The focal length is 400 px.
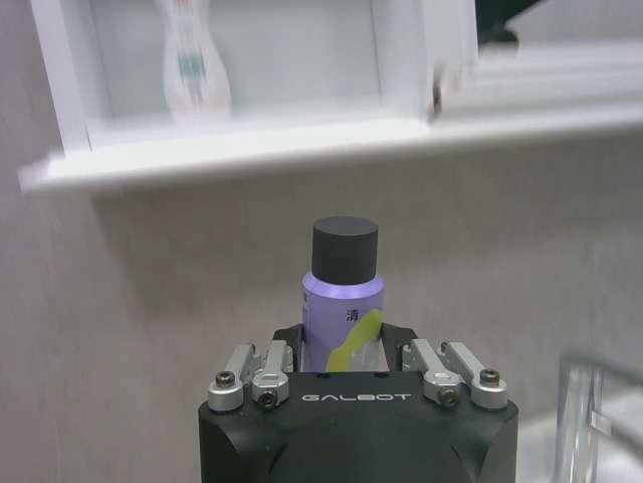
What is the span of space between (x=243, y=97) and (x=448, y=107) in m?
0.199

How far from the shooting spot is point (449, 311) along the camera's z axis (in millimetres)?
489

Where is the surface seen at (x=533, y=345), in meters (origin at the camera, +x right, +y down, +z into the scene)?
(0.286, 0.132, 0.530)

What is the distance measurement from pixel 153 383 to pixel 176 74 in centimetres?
30.2

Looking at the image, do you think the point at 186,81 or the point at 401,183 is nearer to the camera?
the point at 186,81

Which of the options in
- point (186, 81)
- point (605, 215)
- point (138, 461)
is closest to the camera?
point (186, 81)

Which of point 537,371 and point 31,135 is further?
point 537,371

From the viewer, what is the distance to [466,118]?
1.101 feet

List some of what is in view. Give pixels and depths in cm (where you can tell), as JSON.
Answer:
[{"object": "white waisted bottle", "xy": [194, 69], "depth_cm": 32.6}, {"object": "lilac plastic bottle", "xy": [343, 320], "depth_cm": 19.0}, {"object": "chrome tap", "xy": [593, 423], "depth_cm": 42.7}, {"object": "tall white cabinet", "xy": [251, 151]}, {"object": "grey textured wall", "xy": [200, 262], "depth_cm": 40.6}]

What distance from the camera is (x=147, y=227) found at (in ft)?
1.274

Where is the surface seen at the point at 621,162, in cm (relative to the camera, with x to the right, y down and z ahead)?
(40.4, -11.5, 52.8)

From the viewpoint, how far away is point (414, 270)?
1.536 feet

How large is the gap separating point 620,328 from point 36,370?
0.735 meters

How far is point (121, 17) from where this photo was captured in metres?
0.353

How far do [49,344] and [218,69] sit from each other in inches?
11.99

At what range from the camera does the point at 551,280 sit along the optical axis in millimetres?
524

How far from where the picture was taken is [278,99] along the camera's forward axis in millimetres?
406

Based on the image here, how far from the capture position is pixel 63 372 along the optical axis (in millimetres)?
388
